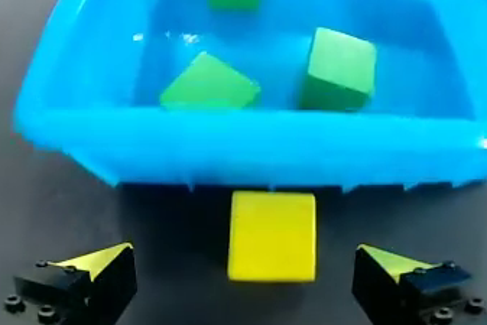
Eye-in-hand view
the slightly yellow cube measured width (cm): 2.9
